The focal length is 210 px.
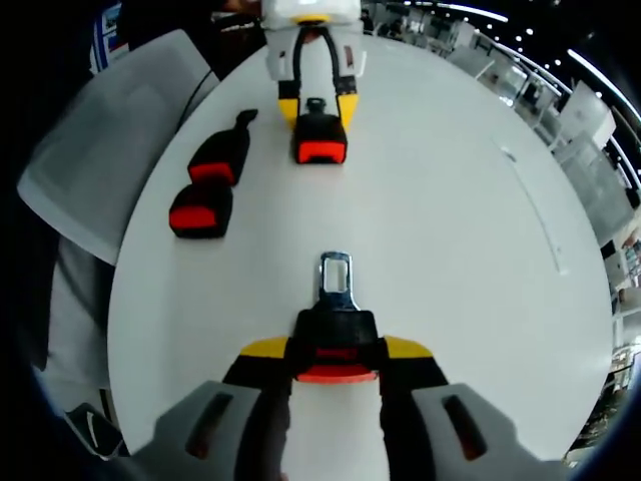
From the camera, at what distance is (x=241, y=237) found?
0.534 ft

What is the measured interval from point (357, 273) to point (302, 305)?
47 mm

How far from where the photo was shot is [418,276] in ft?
0.528

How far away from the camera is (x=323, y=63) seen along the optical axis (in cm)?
40.2

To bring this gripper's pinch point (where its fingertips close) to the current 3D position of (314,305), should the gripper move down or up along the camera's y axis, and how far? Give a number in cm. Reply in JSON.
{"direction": "up", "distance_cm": 2.1}

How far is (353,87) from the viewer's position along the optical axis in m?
0.174

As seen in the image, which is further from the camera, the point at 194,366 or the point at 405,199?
the point at 405,199

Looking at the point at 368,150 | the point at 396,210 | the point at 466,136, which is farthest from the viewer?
the point at 466,136

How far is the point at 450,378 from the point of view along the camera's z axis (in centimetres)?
12.3

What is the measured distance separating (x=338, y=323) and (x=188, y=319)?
0.112 metres

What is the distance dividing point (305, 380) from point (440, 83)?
0.786 metres

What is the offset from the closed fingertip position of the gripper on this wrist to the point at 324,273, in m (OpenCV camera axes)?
(-0.007, -0.042, 0.027)

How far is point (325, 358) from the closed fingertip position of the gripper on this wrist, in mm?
19

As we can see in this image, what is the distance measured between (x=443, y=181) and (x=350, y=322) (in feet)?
0.650

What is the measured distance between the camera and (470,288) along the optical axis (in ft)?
0.522

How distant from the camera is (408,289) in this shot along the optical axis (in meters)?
0.155

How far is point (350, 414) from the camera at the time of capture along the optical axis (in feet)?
0.363

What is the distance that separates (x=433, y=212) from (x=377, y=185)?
0.063m

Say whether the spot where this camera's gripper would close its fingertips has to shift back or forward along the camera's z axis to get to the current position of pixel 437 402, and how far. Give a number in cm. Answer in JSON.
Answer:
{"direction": "back", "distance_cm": 7.6}

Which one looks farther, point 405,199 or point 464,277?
point 405,199

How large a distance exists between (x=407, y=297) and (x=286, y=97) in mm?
221

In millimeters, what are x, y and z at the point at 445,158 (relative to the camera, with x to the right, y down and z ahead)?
(160, -119, 240)

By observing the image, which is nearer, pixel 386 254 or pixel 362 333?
pixel 362 333

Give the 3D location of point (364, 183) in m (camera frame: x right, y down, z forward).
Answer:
(0.035, -0.061, 0.199)

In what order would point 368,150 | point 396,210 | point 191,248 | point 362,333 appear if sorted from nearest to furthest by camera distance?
point 362,333 → point 191,248 → point 396,210 → point 368,150

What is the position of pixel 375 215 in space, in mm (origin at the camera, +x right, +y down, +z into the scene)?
(42, -26, 183)

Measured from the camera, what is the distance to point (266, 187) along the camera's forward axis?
0.615 ft
